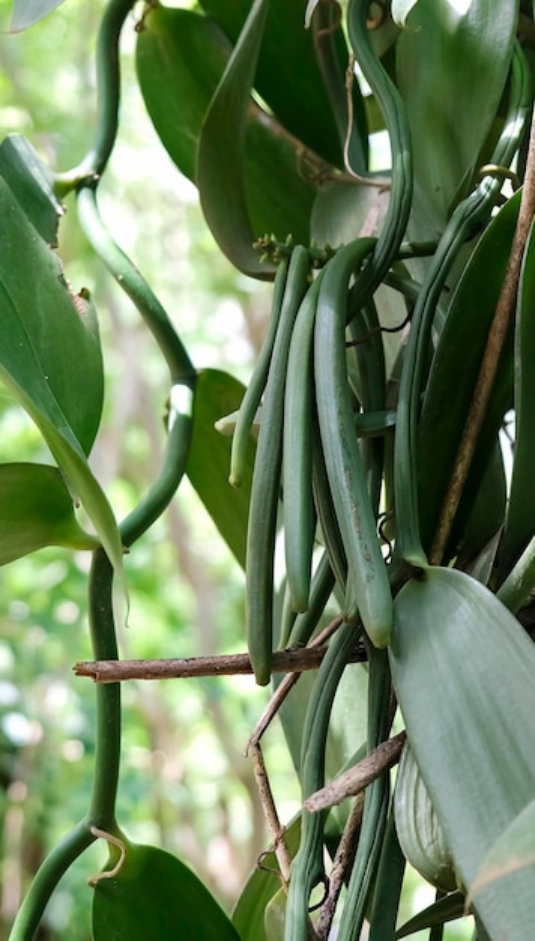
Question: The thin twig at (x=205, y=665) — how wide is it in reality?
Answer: approx. 0.2 inches

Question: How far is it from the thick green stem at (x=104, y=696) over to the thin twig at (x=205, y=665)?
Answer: approx. 4.8 inches

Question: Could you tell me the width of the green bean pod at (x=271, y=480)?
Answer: approx. 0.4 inches

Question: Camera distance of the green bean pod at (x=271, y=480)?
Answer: approx. 25.2 inches

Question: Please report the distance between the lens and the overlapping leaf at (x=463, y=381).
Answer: approx. 27.8 inches

